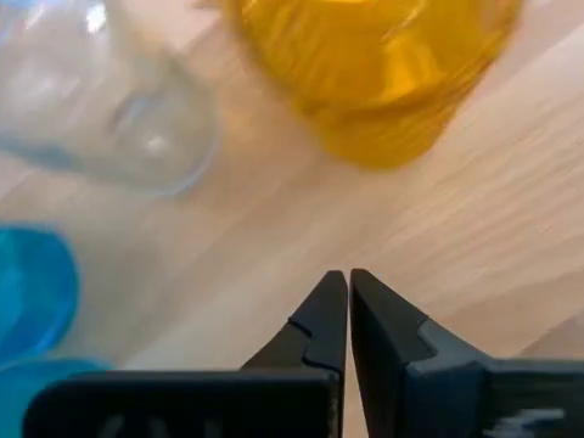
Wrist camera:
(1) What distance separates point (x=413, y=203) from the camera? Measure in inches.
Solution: Roughly 6.3 in.
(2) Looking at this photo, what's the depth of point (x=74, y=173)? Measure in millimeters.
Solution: About 201 mm.
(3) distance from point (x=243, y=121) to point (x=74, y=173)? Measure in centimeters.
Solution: Approximately 9.1 cm.
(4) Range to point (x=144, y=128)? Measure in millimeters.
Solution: Roughly 195 mm from the viewpoint.
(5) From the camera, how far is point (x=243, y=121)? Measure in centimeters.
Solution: Roughly 18.2 cm.
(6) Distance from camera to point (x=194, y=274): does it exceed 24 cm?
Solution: no
